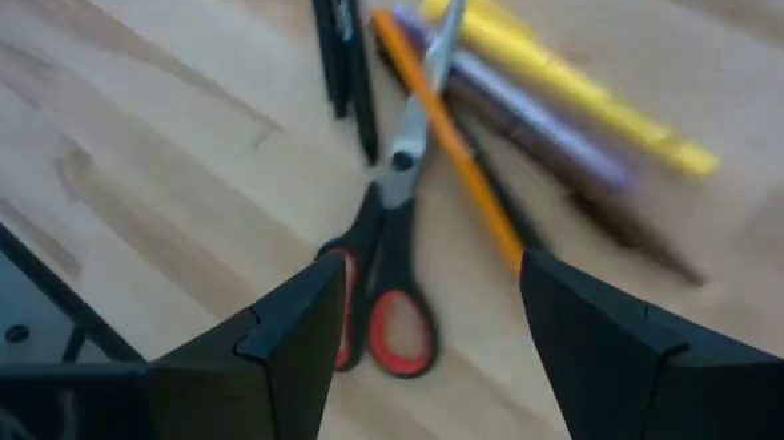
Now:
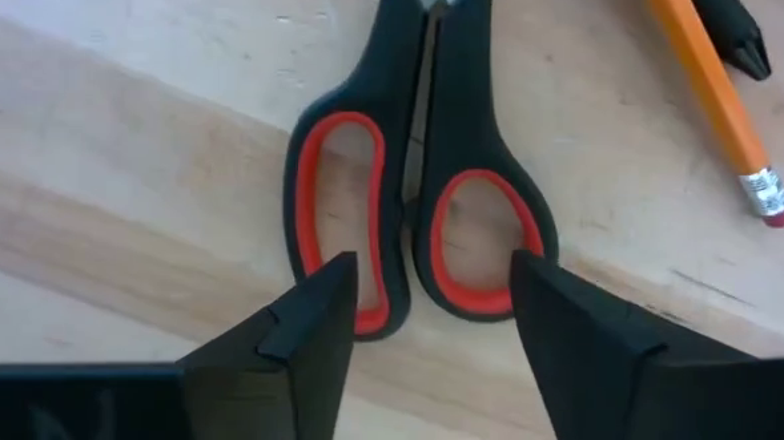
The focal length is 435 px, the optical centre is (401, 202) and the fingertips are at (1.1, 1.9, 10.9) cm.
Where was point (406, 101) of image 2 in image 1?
[372, 248]
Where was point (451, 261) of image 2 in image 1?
[386, 337]
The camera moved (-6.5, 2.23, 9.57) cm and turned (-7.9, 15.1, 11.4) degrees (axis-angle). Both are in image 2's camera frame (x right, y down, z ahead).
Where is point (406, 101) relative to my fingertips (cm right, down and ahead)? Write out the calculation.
Same point in image 1: (372, 248)
Lens distortion: small
Without the rotation = (372, 248) rotated by (7.9, -15.1, -11.4) degrees = (257, 206)
Parallax in x = 257 - 406 = -149 px
Pixels from centre = 257 - 401 = -144 px
Depth = (focal length * move right - pixels from centre * move ahead) / parallax = (435 * (-6.5) - (-144) * 9.57) / (-149) = (-2827.5 - (-1378.08)) / (-149) = -1449.42 / (-149) = 9.7 cm
Right of the camera = (x - centre x) * depth / focal length = (406 - 401) * 9.7 / 435 = 0.1 cm
Down from the camera = (y - centre y) * depth / focal length = (101 - 202) * 9.7 / 435 = -2.3 cm
From the fingertips = (right, down, depth) - fingertips = (0.1, -2.3, 9.7) - (1.1, 1.9, 10.9) = (-1.0, -4.2, -1.2) cm
Between the fingers? no
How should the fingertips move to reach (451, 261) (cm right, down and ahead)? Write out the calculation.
Same point in image 1: (386, 337)
Lens distortion: small
Without the rotation = (386, 337) rotated by (7.9, -15.1, -11.4) degrees = (292, 289)
Parallax in x = 292 - 451 = -159 px
Pixels from centre = 292 - 401 = -109 px
Depth = (focal length * move right - pixels from centre * move ahead) / parallax = (435 * (-6.5) - (-109) * 9.57) / (-159) = (-2827.5 - (-1043.13)) / (-159) = -1784.37 / (-159) = 11.2 cm
Right of the camera = (x - centre x) * depth / focal length = (451 - 401) * 11.2 / 435 = 1.3 cm
Down from the camera = (y - centre y) * depth / focal length = (261 - 202) * 11.2 / 435 = 1.5 cm
From the fingertips = (right, down, depth) - fingertips = (1.3, 1.5, 11.2) - (1.1, 1.9, 10.9) = (0.2, -0.4, 0.3) cm
Between the fingers? yes
